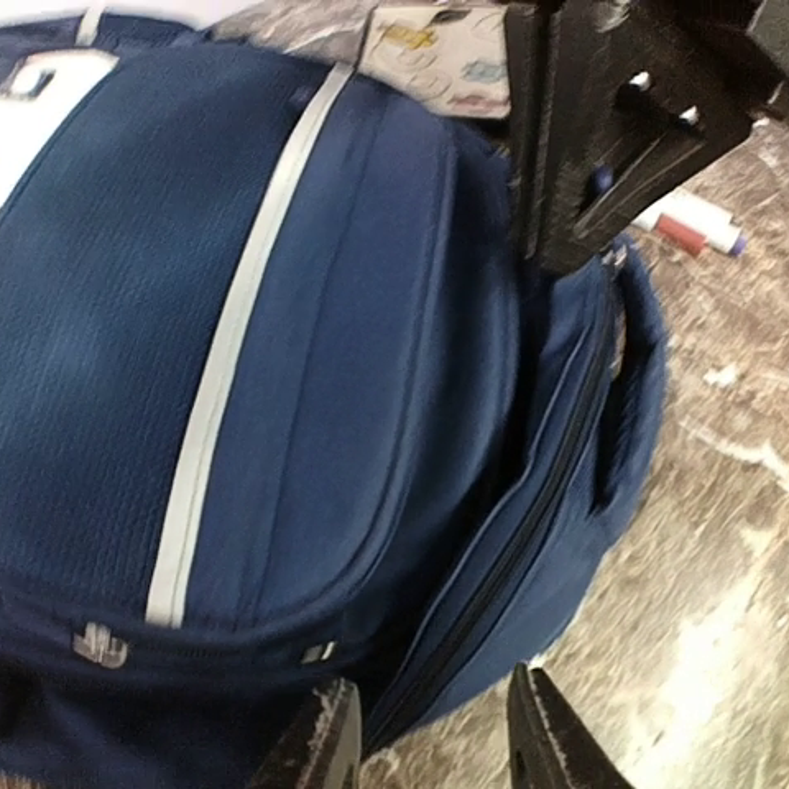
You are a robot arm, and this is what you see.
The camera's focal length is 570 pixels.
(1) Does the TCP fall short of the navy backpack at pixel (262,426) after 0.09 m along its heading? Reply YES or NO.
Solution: NO
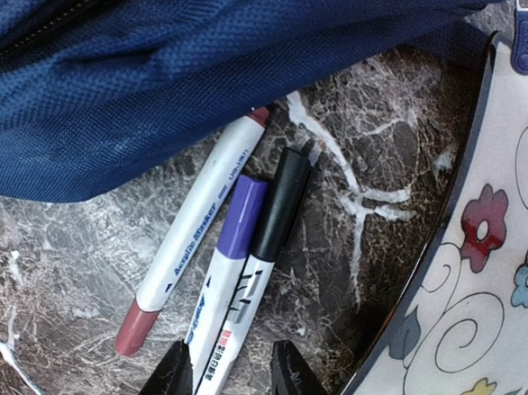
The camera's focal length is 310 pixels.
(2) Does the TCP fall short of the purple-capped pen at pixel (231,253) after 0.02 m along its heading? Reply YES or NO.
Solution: YES
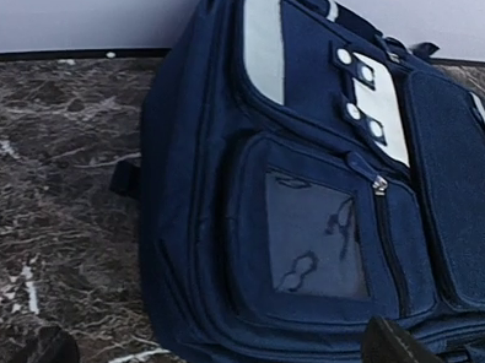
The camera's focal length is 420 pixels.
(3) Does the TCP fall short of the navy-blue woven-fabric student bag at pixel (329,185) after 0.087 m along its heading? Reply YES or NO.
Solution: YES
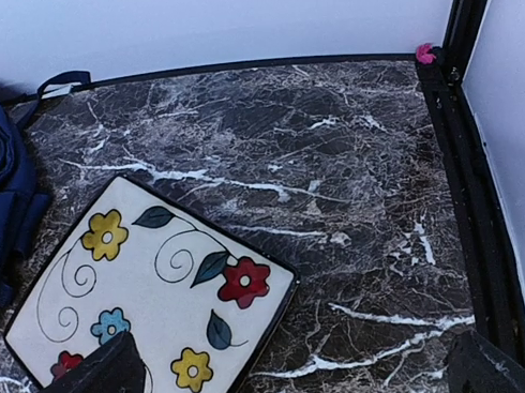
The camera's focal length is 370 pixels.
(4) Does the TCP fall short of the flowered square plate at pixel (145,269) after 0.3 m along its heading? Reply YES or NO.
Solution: NO
